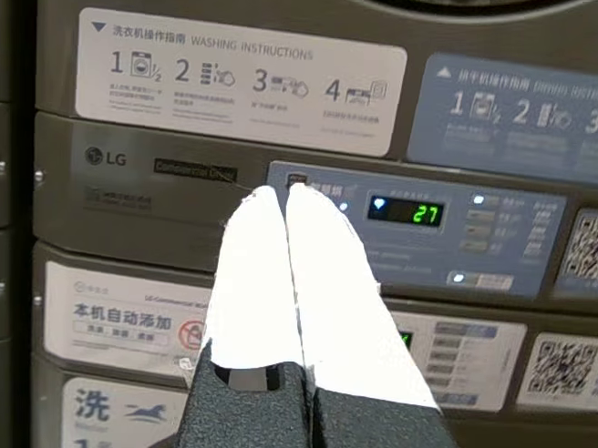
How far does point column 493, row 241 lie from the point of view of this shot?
The depth is 22.7 in.

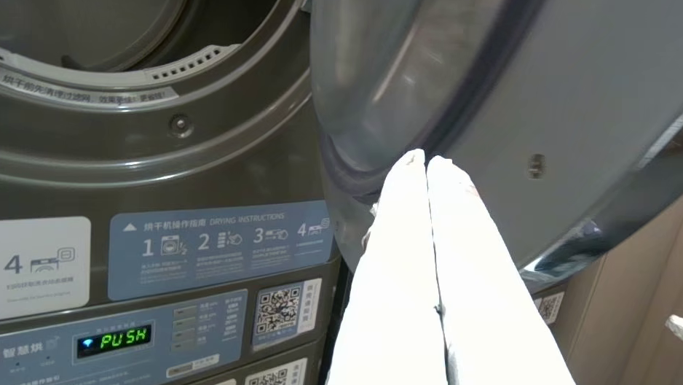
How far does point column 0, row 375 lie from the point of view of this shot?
The depth is 18.1 in.

